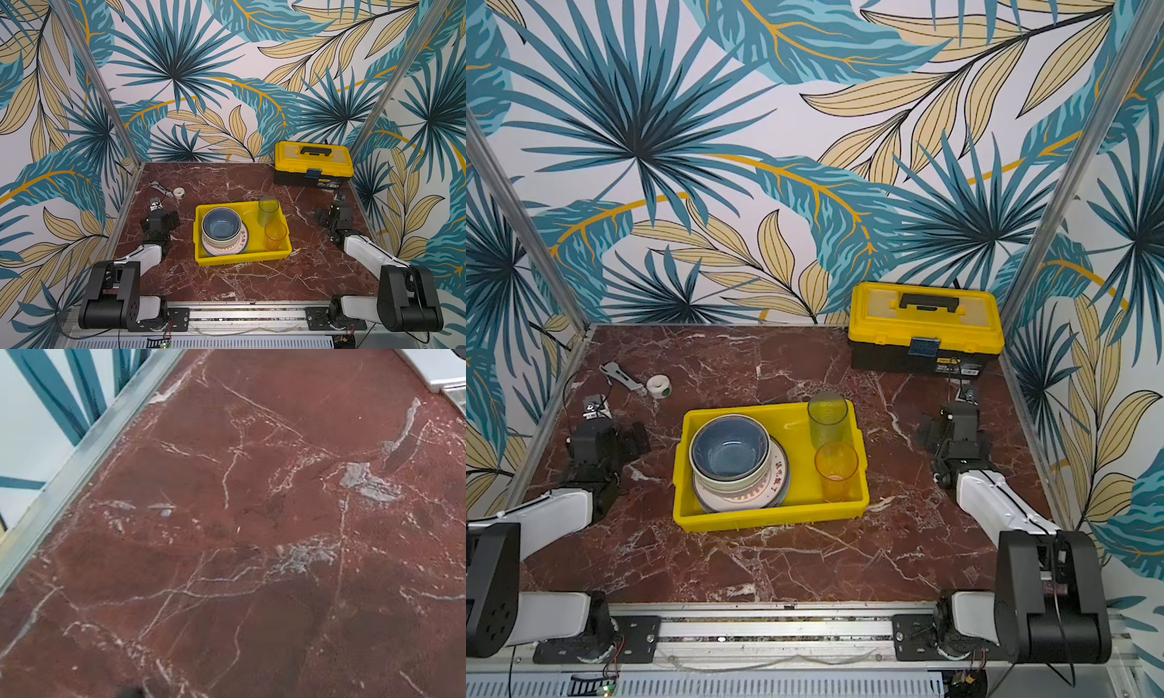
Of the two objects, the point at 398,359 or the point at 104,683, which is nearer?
the point at 104,683

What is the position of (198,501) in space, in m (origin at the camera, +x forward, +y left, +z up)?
(0.242, 0.015, 0.011)

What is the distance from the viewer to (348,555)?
202 millimetres

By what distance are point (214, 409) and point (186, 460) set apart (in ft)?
0.110

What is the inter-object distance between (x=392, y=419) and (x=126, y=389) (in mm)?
216

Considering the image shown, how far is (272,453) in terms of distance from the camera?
0.787ft

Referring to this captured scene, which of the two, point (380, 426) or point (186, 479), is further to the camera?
point (186, 479)

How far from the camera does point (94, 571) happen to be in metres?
0.243

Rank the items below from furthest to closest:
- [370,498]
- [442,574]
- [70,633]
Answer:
[70,633]
[370,498]
[442,574]

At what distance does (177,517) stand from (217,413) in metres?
0.062

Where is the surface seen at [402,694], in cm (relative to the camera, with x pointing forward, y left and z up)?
(17.2, -6.5, -6.1)

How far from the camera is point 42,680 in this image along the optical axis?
227mm

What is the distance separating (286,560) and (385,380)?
0.112 meters

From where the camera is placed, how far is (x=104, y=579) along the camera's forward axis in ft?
0.783

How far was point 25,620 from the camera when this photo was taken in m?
0.242

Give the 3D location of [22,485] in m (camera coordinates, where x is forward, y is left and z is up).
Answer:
(0.334, 0.124, 0.026)

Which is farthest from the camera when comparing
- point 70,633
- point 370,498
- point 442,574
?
point 70,633

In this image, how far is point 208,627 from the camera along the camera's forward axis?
0.211 m

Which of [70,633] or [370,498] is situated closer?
[370,498]

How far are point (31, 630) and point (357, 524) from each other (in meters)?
0.148

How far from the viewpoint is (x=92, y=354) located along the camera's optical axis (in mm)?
338

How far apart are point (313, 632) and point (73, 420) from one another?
0.757ft

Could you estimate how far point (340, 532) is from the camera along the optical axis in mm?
208
